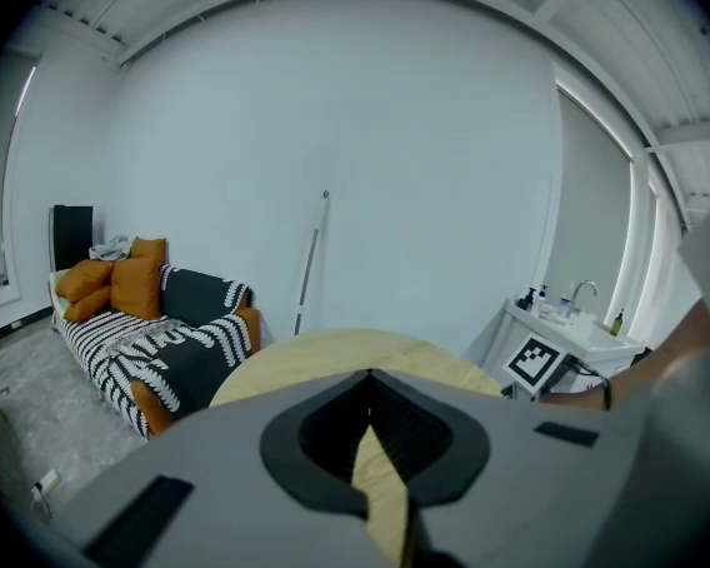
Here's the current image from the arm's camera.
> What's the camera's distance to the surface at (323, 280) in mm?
881 millimetres.
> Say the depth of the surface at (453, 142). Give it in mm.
664 millimetres.
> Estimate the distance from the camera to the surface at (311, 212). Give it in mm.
805 millimetres.
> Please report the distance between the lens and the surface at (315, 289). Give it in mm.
895 millimetres.
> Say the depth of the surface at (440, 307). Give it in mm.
869 millimetres.
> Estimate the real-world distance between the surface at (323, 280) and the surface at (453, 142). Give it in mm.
889 millimetres.
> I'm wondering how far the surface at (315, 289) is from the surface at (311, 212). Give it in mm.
359 millimetres.
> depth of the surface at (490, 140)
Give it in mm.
636 millimetres.
